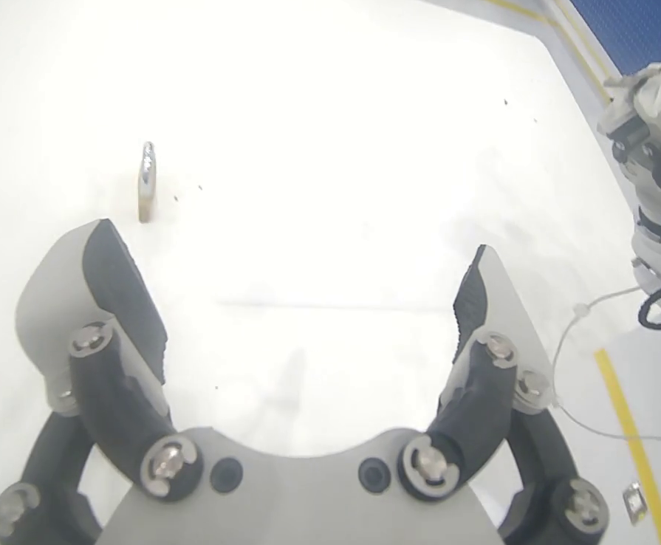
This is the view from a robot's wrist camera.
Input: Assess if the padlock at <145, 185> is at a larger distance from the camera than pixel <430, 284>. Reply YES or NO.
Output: NO
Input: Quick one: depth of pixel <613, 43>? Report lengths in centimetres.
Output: 249.7 cm
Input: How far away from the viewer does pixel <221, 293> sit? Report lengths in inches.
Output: 11.2 in
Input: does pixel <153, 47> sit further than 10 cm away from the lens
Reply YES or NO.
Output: YES
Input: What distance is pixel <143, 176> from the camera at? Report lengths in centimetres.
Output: 22.3 cm
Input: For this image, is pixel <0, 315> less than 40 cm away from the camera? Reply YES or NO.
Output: YES
